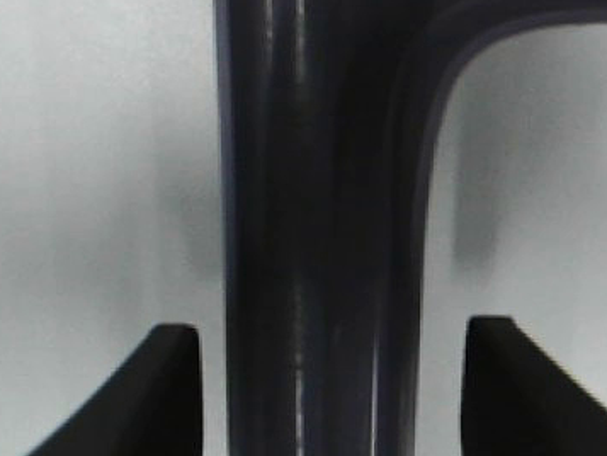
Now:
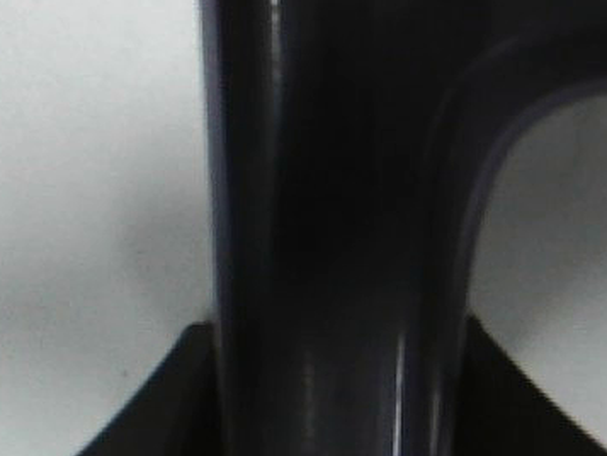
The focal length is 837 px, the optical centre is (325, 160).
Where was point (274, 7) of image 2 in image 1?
out of view
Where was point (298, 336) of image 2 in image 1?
[274, 246]
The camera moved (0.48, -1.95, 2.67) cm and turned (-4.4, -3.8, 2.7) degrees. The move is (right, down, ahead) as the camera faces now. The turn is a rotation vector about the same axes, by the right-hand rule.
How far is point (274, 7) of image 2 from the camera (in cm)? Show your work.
Match in image 1: out of view, so can't triangulate
Depth ~ 10.0 cm
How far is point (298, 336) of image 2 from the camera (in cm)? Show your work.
Match in image 1: (274, 246)
Lens distortion: small
With the camera's turn undone = (274, 246) rotated by (4.4, 3.8, -2.7) degrees = (332, 182)
Shift in y = 182 - 336 = -154 px
Pixels from centre = 182 - 160 = 22 px
Depth = (focal length * move down - pixels from centre * move ahead) / shift = (837 * (-1.95) - 22 * 2.67) / (-154) = (-1632.15 - 58.74) / (-154) = -1690.89 / (-154) = 11.0 cm
